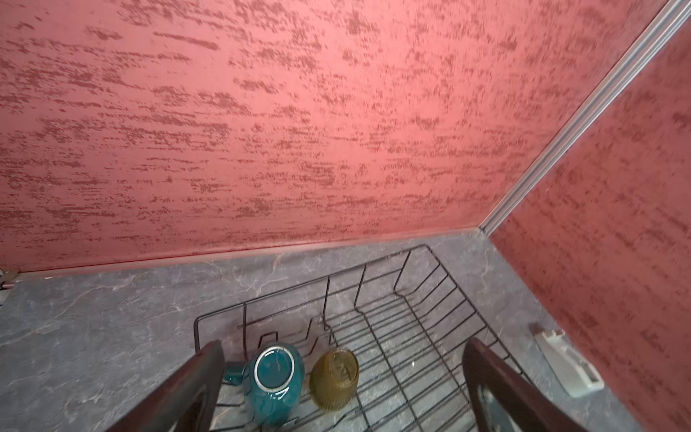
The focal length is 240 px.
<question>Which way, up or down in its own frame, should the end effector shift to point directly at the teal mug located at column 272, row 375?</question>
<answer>down</answer>
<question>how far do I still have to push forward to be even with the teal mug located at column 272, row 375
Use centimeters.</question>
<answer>approx. 11.3 cm</answer>
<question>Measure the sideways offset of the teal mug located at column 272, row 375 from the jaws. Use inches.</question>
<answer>left 3.3 in</answer>
